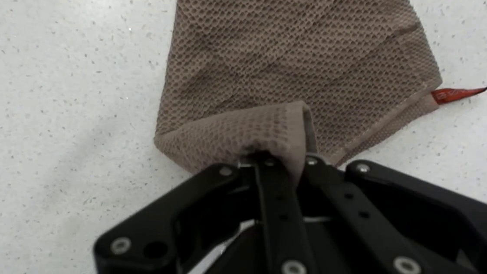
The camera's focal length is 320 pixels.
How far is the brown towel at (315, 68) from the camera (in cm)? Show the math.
Real span ≈ 22.2 cm
Edges: (167, 68), (437, 68)
Apparent span = 437 - 167 = 270 px
Distance from the camera = focal length · real span / apparent span = 320 · 22.2 / 270 = 26.3 cm
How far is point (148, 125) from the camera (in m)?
0.273
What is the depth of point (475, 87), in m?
0.275
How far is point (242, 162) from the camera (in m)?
0.133
